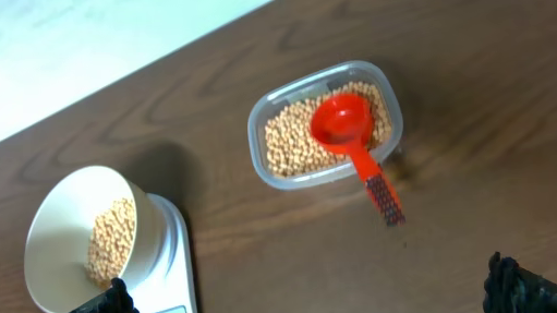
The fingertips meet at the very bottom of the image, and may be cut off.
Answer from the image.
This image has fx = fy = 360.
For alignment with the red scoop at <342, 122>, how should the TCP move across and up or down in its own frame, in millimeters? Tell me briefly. Shift 45 millimeters to the right and 32 millimeters down.
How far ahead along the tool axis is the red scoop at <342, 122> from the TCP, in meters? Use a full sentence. The red scoop at <342, 122> lies ahead of the gripper tips, along the gripper axis, by 0.293 meters.
